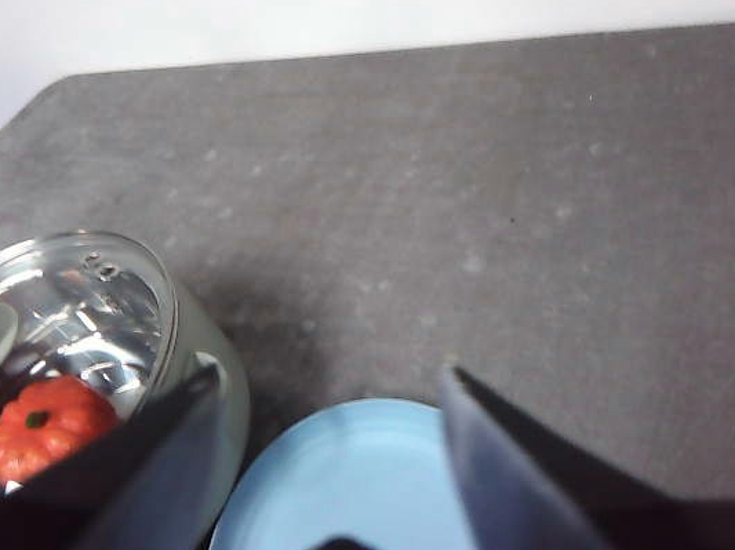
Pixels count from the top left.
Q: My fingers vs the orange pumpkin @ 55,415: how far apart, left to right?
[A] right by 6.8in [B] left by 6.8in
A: B
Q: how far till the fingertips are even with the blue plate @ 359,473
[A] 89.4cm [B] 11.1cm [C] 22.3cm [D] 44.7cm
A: C
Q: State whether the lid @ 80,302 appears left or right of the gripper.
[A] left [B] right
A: A
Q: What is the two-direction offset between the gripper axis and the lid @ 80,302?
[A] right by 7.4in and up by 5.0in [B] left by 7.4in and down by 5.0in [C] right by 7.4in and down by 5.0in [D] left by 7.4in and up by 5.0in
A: B
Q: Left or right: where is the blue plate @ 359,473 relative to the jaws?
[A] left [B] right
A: B
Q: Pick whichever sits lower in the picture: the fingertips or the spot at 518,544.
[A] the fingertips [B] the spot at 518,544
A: B
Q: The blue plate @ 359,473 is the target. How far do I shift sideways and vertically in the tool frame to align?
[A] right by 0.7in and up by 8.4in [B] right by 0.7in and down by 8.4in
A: B
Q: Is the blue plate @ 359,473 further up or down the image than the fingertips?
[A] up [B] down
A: B
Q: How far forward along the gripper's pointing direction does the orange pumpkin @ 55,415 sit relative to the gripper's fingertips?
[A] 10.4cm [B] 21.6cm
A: B
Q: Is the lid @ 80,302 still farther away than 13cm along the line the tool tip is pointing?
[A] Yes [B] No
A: A
